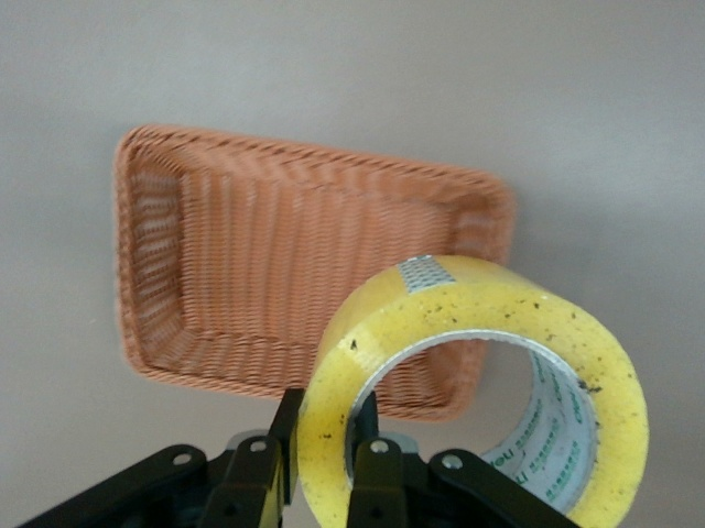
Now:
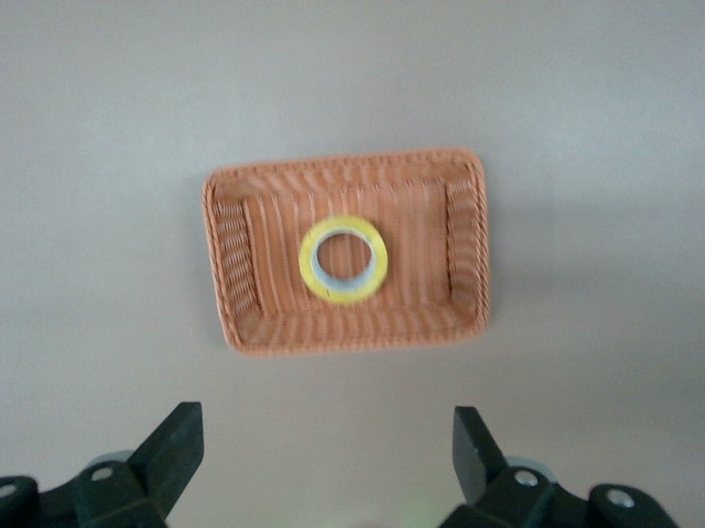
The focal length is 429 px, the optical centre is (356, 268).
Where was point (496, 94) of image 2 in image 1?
[553, 105]
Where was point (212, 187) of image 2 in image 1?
[132, 148]
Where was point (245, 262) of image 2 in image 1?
[169, 255]
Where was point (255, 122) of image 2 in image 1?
[217, 69]
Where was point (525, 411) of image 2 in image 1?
hidden
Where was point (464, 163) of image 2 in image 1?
[488, 194]
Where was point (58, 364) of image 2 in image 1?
out of view
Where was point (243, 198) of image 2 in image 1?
[182, 171]
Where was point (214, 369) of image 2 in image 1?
[113, 375]
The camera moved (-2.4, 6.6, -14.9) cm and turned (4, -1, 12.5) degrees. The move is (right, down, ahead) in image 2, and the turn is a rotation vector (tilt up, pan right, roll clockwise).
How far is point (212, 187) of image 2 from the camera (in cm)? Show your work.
In image 1: (132, 148)
Lens distortion: small
Corrected for the turn = (132, 148) rotated by (-4, 1, -12.5) degrees = (127, 229)
Disparity in x = 127 − 212 = -85 px
Pixels from centre = 127 − 356 = -229 px
Depth = (focal length × move right − pixels from centre × move ahead) / disparity = (429 × (-2.4) − (-229) × (-14.9)) / (-85) = (-1029.6 − 3412.1) / (-85) = -4441.7 / (-85) = 52.3 cm
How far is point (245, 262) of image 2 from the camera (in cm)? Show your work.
In image 1: (169, 255)
Lens distortion: small
Corrected for the turn = (169, 255) rotated by (-4, 1, -12.5) degrees = (182, 325)
Disparity in x = 182 − 245 = -63 px
Pixels from centre = 182 − 356 = -174 px
Depth = (focal length × move right − pixels from centre × move ahead) / disparity = (429 × (-2.4) − (-174) × (-14.9)) / (-63) = (-1029.6 − 2592.6) / (-63) = -3622.2 / (-63) = 57.5 cm
